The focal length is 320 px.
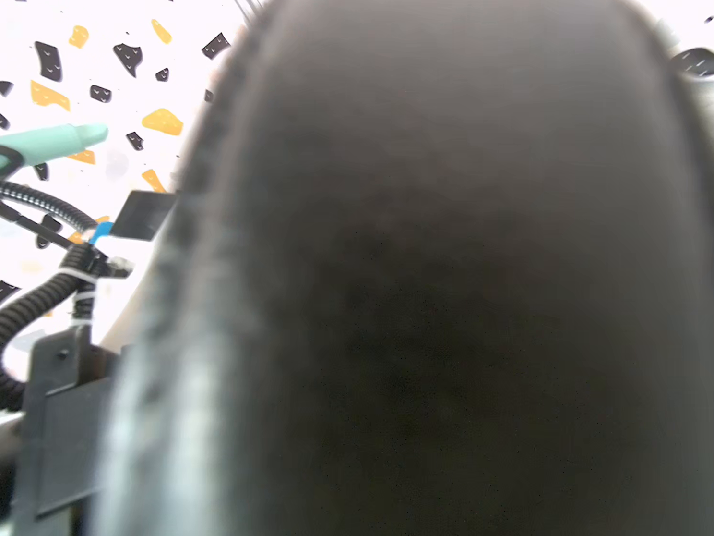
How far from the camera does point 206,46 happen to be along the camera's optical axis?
1.872 feet

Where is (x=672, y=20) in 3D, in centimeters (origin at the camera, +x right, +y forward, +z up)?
(30.5, 29.5, 22.2)

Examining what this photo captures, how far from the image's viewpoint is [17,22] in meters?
0.428

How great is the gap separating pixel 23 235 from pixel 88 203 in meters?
0.087

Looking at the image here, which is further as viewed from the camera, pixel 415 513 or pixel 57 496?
pixel 57 496

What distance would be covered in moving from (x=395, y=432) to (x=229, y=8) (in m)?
0.732

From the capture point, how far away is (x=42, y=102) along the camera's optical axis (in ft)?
1.520

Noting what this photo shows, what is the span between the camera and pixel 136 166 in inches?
21.89

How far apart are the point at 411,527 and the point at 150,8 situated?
0.701 meters

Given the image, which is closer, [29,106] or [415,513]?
[415,513]

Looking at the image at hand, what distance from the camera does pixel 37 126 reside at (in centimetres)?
46.7

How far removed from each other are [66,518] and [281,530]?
3.34 inches

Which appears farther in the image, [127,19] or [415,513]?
[127,19]

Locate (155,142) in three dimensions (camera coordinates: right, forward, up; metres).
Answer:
(-0.345, 0.563, 0.201)

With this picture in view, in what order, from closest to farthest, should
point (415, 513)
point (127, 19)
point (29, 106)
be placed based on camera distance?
point (415, 513) < point (29, 106) < point (127, 19)

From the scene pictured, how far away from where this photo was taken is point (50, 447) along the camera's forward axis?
0.103 m

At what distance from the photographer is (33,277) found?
503 millimetres

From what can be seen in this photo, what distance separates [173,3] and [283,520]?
70.1cm

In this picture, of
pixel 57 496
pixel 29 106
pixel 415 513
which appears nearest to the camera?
pixel 415 513

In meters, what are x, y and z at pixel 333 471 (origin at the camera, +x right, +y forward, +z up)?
(-0.004, 0.050, -0.029)

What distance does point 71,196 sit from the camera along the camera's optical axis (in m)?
0.509

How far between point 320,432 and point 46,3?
665mm

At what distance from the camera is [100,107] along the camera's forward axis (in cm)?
50.4
